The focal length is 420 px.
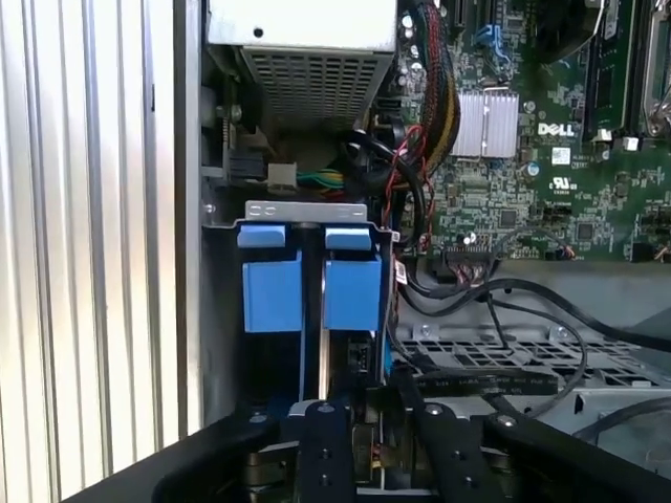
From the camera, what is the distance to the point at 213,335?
16.0 cm

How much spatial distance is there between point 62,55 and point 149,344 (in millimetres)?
211

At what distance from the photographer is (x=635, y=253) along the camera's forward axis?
304 millimetres

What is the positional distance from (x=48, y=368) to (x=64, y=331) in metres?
0.030

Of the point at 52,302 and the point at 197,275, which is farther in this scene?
the point at 52,302

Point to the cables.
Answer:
(493, 315)

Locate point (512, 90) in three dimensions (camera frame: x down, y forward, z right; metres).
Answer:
(-0.115, 0.285, 0.123)

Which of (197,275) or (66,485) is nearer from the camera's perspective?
(197,275)

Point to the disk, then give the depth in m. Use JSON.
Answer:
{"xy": [309, 299], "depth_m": 0.166}

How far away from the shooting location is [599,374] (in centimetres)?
24.0

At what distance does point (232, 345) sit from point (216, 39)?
131 millimetres

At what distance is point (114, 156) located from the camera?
0.291 m

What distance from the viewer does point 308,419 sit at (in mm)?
101

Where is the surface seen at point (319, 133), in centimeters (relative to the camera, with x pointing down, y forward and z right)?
(-7.9, 26.6, -1.0)

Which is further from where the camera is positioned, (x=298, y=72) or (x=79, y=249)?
(x=79, y=249)

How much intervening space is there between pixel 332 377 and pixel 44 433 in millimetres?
268

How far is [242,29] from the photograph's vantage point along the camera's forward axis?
5.34 inches

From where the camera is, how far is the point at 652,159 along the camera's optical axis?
29.7cm

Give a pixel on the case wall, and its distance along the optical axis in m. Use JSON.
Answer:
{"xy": [190, 210], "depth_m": 0.138}

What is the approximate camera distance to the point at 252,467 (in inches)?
3.65
